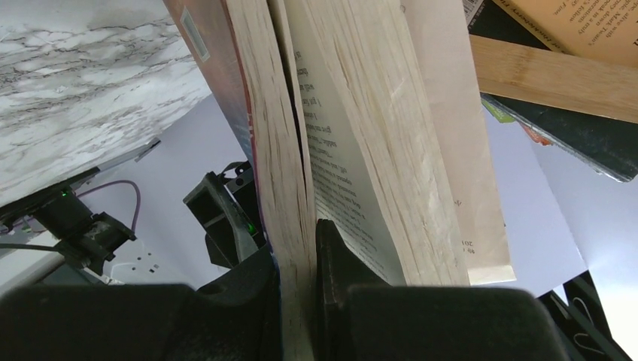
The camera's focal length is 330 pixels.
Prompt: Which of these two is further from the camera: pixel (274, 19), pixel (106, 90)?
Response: Pixel (106, 90).

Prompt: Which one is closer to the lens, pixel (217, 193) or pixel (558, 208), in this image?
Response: Pixel (217, 193).

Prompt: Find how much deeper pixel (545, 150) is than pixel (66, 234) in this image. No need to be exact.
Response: 238 millimetres.

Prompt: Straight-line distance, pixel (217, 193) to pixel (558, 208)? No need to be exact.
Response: 922 millimetres.

